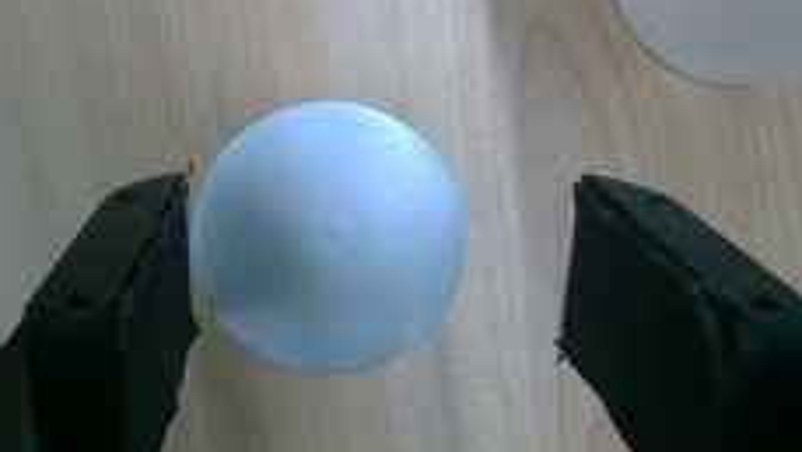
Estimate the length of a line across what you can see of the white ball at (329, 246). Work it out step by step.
True size ≈ 3.9 cm
Edges: (329, 103), (329, 369)
Size in the image = 369 - 103 = 266 px
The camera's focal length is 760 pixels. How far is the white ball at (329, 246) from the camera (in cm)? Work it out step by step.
Distance from the camera = focal length × true size / size in the image = 760 × 3.9 / 266 = 11.1 cm
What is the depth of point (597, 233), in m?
0.093
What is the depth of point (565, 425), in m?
0.169
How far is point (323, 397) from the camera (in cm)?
16.7
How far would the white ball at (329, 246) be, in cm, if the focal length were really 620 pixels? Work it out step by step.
Distance from the camera = focal length × true size / size in the image = 620 × 3.9 / 266 = 9.1 cm
